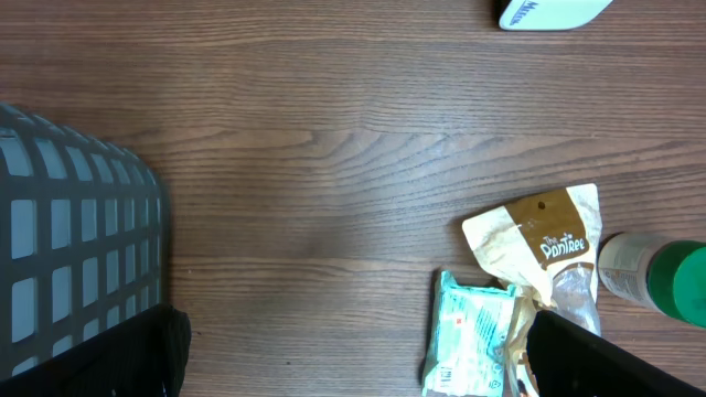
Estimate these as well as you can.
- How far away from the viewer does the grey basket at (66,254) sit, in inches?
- Roughly 7.2in.
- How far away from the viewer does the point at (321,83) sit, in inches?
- Roughly 13.5in.
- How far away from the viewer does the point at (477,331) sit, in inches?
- Roughly 12.9in.
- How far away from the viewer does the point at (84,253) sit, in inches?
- Roughly 7.8in.
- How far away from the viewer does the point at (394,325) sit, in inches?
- Roughly 13.9in.
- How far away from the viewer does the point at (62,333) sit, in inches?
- Roughly 7.1in.
